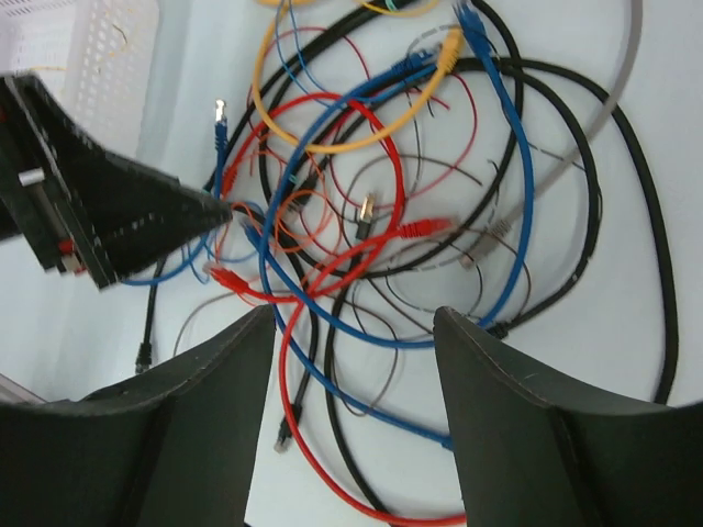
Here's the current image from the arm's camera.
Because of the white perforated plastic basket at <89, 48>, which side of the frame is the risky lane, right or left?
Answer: left
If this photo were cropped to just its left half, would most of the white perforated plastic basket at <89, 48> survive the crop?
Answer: yes
